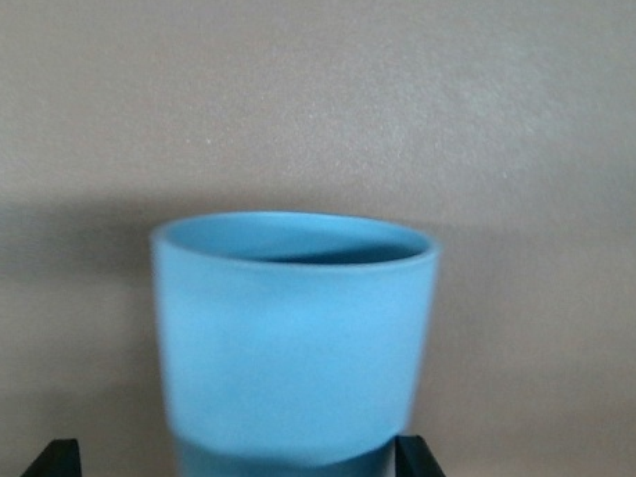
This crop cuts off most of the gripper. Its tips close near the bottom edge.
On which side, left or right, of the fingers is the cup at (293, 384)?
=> right
